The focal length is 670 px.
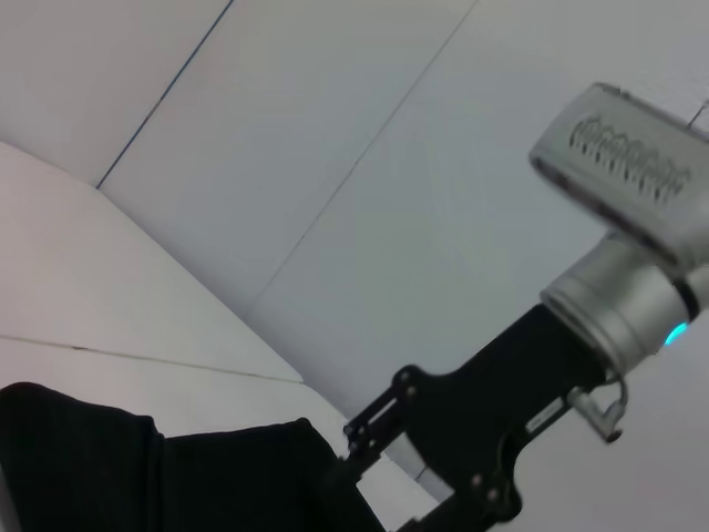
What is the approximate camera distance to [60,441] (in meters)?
0.436

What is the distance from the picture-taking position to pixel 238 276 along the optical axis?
1142mm

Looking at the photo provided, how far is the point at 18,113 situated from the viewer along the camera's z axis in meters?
1.086

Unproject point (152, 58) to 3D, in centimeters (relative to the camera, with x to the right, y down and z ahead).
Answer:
(-33.6, -36.8, 117.7)

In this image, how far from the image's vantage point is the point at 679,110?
3.089 feet

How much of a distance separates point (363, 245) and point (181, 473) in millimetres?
623

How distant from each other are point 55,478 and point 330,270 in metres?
0.714

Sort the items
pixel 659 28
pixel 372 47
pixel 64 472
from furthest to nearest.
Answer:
pixel 372 47, pixel 659 28, pixel 64 472

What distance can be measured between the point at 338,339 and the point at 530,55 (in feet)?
1.708

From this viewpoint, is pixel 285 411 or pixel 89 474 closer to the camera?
pixel 89 474

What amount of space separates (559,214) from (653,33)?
0.930 ft

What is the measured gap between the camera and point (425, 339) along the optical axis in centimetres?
101.4

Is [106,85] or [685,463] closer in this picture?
[685,463]

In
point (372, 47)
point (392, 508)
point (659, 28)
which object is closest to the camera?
point (392, 508)

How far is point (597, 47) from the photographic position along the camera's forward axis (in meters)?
0.987

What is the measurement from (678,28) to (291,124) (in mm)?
597

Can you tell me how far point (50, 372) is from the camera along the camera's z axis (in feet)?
1.684

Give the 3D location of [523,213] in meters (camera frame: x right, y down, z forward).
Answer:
(0.260, -0.085, 0.996)

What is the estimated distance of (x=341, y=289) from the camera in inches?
42.41

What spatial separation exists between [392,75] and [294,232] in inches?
11.82

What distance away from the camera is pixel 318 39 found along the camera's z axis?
1.148 m

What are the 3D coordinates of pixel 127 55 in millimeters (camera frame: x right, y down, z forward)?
(-369, -363, 1149)
